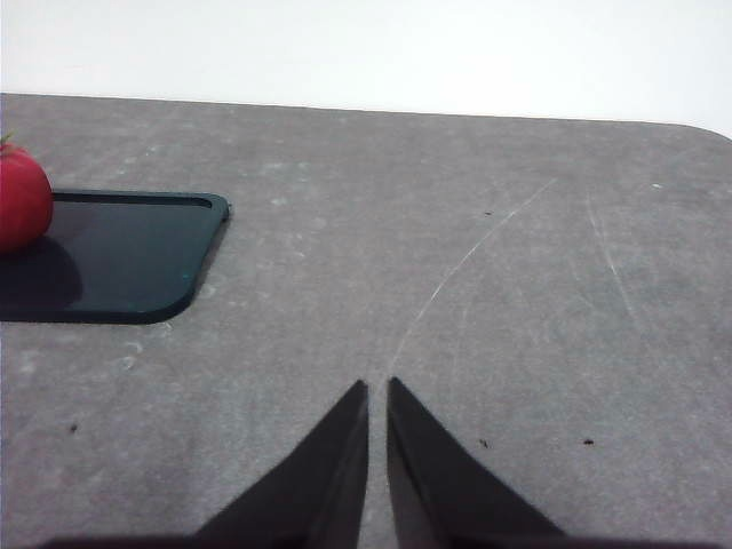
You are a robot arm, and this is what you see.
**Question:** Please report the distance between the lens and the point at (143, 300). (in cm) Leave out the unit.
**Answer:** 31.6

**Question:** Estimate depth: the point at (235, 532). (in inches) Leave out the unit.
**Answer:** 2.6

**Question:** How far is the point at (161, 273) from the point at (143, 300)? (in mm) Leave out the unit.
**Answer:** 31

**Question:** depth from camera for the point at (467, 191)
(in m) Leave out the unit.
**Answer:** 0.490

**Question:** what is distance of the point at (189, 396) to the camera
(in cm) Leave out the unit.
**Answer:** 26.4

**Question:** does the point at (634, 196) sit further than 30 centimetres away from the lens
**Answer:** Yes.

